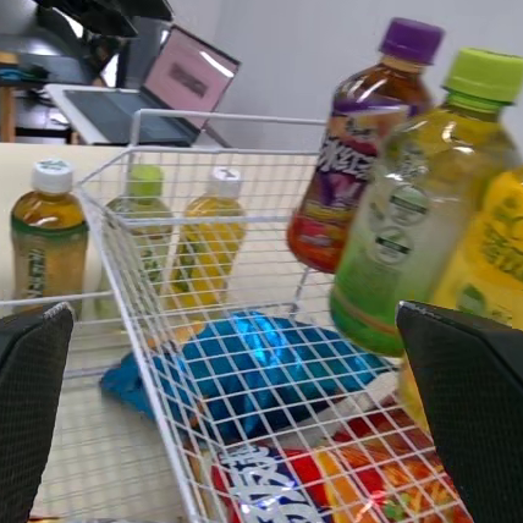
### Where would the laptop be in the camera's coordinate system (x forward, y right, z down)? Give x, y, z in centimetres.
(117.8, -2.9, -47.5)

